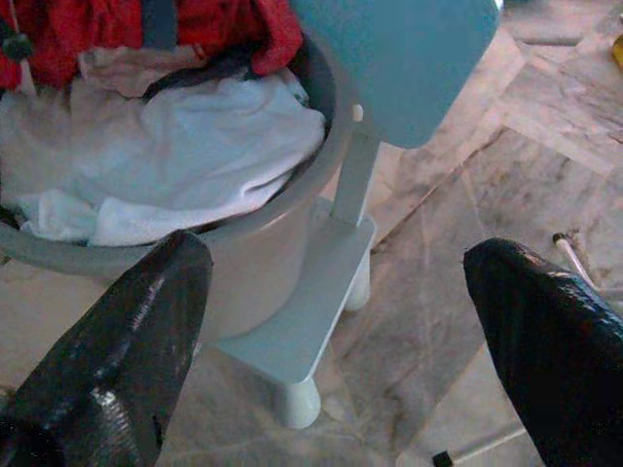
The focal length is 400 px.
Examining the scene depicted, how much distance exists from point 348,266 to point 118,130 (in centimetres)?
36.5

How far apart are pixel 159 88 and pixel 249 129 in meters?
0.09

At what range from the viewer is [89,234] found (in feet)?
0.77

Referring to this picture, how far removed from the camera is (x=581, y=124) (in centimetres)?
113.0

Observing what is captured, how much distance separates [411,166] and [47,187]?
0.89 metres

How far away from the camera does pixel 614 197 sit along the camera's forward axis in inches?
39.37

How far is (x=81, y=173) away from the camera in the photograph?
0.29 meters

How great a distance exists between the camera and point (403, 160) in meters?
1.05

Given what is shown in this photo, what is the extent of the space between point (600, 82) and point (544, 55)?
0.19 metres

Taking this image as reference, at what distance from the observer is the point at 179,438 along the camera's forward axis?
0.70 m

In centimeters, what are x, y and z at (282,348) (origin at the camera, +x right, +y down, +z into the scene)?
(-3.9, 16.0, 51.6)

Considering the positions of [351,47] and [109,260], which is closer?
[109,260]

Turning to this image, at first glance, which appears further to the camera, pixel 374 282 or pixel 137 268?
pixel 374 282

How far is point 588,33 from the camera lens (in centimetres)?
136.1

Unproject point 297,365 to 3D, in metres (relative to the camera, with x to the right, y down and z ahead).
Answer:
(-0.020, 0.178, 0.506)

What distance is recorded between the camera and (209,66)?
344 mm

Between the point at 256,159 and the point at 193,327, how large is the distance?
0.697 feet

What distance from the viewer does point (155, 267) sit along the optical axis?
7.5cm

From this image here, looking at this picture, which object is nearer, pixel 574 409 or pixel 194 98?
pixel 574 409

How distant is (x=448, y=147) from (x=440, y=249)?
0.32m

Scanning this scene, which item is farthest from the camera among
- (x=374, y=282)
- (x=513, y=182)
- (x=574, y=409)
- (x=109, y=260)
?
(x=513, y=182)

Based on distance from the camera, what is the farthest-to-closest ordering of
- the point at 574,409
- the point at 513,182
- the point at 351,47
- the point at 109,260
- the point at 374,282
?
the point at 513,182
the point at 374,282
the point at 351,47
the point at 109,260
the point at 574,409

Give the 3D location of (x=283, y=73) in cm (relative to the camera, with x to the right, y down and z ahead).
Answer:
(-2.6, -14.0, 35.3)
